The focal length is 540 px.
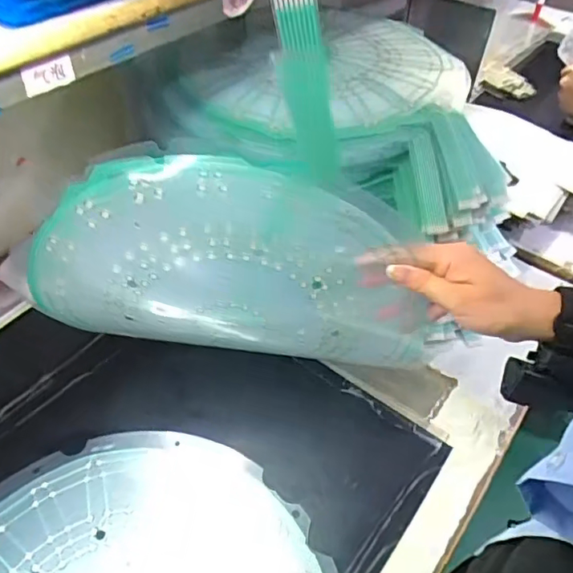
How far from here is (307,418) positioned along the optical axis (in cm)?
57.0

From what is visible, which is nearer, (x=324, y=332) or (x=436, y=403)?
(x=324, y=332)

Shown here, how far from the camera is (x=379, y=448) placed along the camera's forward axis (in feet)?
1.803

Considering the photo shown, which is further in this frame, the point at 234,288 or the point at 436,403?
the point at 436,403

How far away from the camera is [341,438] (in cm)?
55.6

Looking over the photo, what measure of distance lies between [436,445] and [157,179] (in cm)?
38.8

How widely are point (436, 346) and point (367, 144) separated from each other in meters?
0.251

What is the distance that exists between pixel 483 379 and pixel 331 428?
18.9 cm

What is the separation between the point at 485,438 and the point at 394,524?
14.1 cm

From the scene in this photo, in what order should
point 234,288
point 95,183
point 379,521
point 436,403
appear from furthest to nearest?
point 436,403
point 379,521
point 234,288
point 95,183

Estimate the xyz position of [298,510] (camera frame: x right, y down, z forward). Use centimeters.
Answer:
(1.2, 21.1, 50.4)

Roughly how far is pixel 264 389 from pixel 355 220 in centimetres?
26.9

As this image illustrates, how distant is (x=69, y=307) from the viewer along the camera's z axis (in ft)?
1.593

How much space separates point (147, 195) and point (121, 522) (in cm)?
30.6

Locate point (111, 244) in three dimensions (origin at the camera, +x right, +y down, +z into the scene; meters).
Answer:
(-0.137, -0.033, 0.418)

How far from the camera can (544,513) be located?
0.310 m

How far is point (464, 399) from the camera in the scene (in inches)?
23.54

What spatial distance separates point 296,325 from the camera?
18.83 inches

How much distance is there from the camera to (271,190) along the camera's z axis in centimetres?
37.6

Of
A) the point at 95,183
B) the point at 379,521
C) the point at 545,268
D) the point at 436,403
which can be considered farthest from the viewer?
the point at 545,268

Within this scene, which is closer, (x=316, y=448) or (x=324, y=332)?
(x=324, y=332)

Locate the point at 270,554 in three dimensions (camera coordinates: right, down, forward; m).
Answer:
(-0.015, 0.239, 0.476)

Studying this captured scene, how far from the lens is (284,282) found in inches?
17.42
